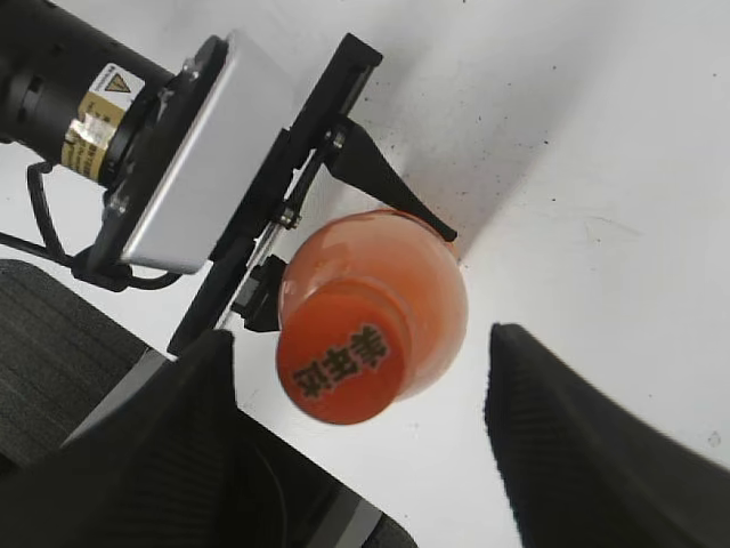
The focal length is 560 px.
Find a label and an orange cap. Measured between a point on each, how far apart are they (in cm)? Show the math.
Label: pixel (115, 88), depth ≈ 21.1 cm
Orange cap: pixel (343, 343), depth ≈ 11.8 cm
Offset across the image ≈ 12.0 cm
Depth offset = 21.1 − 11.8 = 9.3 cm
Distance = √(offset across the image² + depth offset²) = √(12.0² + 9.3²) = 15.2 cm
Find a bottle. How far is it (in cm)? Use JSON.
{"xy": [373, 293], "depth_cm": 12.5}
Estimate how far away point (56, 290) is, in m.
1.160
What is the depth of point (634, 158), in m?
0.336
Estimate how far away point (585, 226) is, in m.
0.344
